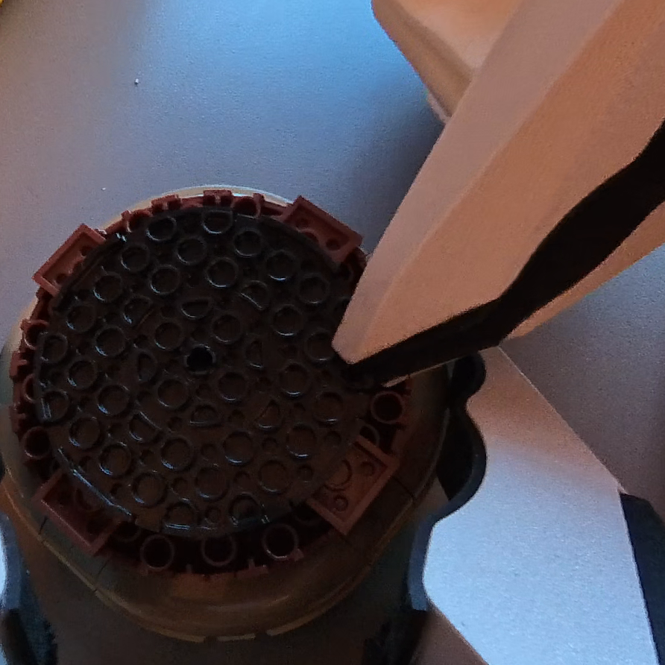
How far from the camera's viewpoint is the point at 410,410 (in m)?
0.124

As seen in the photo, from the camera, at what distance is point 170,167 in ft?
0.547

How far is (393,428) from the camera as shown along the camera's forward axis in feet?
0.386

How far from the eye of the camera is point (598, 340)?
160mm

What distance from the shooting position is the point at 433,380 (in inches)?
5.08

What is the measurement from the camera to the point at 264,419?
109mm

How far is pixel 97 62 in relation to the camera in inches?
6.96

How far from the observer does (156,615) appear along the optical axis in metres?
0.108
